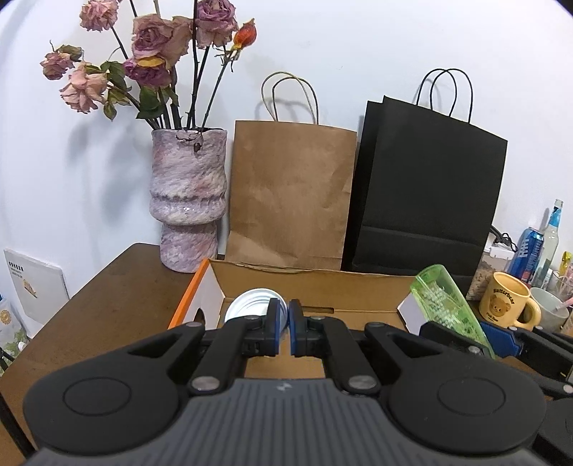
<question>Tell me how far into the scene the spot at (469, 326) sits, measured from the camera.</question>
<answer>13.1 centimeters.</answer>
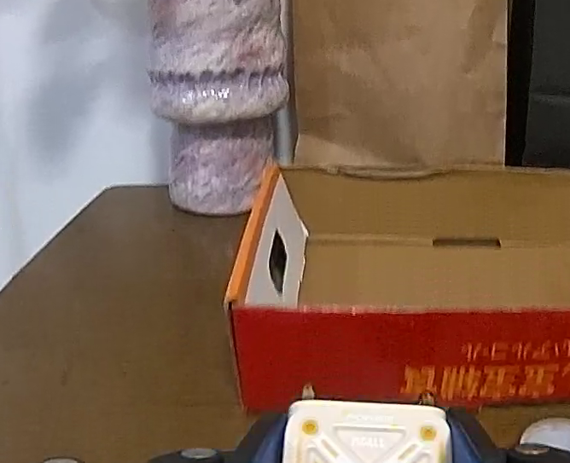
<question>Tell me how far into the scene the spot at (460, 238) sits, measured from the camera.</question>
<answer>54.6 centimeters.</answer>
